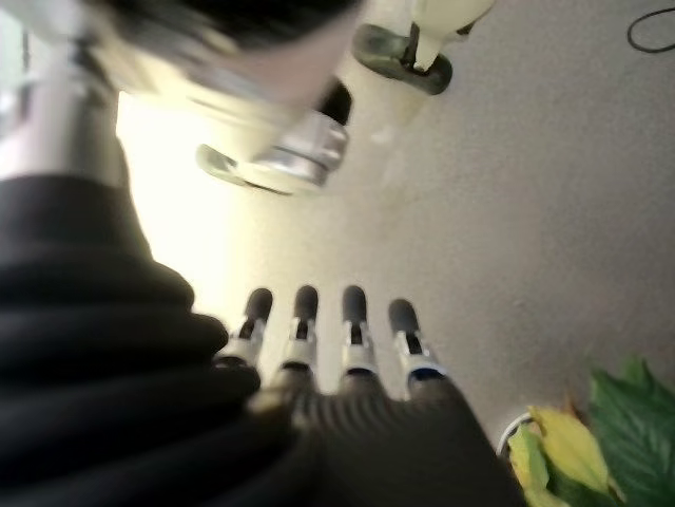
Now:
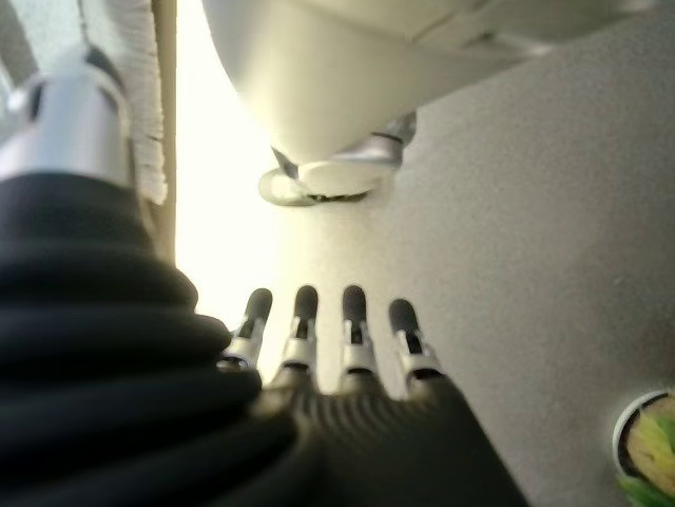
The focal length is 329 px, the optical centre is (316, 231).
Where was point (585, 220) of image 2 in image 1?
[493, 245]
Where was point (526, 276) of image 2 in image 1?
[434, 289]
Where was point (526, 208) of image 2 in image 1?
[441, 228]
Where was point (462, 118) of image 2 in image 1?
[393, 142]
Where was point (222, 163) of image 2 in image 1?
[173, 158]
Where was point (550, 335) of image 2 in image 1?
[449, 344]
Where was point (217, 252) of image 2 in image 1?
[161, 237]
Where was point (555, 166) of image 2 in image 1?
[471, 193]
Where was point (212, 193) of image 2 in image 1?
[161, 184]
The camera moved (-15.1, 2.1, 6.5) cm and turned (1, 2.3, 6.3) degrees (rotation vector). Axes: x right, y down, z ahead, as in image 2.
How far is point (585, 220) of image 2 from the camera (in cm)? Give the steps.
Same point in image 1: (493, 245)
Lens distortion: too large to triangulate
Depth by eye ≈ 59.3 cm
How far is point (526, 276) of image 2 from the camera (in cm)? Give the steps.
Same point in image 1: (434, 289)
Lens distortion: too large to triangulate
Depth by eye ≈ 59.4 cm
